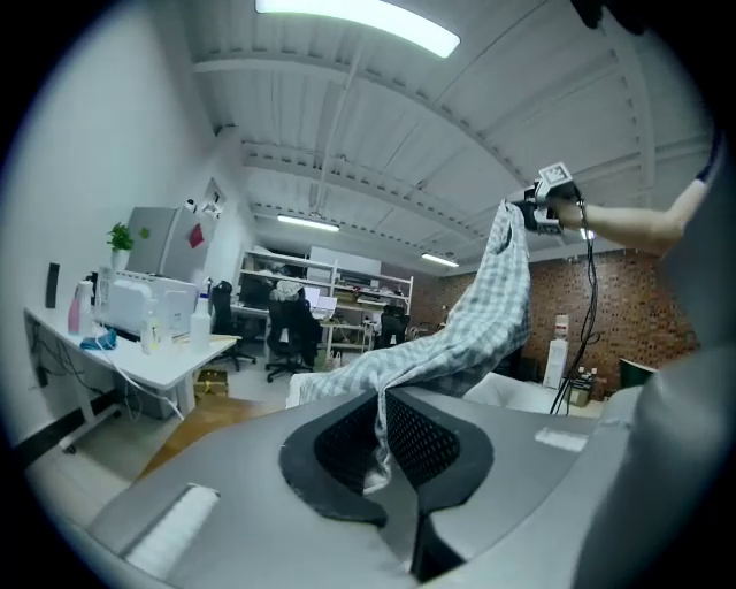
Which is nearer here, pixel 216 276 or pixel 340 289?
pixel 216 276

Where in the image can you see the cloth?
[460,333]

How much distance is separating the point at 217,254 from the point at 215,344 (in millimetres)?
1945

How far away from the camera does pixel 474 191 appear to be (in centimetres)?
207.5

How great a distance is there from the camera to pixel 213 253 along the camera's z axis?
5.545 ft

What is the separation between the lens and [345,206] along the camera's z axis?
10.079 feet

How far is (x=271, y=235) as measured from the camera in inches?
142.78

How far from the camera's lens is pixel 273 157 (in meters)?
1.815

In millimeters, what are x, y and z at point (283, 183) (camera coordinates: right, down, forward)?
(-1484, -1947, 2417)

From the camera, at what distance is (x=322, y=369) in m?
2.470

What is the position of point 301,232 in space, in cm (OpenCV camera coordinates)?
(-167.6, -158.6, 385.3)

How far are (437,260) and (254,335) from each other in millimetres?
4118

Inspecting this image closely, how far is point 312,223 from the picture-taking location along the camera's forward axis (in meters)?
2.982

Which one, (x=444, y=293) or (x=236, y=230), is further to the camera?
(x=444, y=293)

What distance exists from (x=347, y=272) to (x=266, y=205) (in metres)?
2.355

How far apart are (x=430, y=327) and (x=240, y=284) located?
544.9cm

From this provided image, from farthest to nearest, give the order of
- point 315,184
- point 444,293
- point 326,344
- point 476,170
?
point 444,293 → point 326,344 → point 315,184 → point 476,170

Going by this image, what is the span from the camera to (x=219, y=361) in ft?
6.087
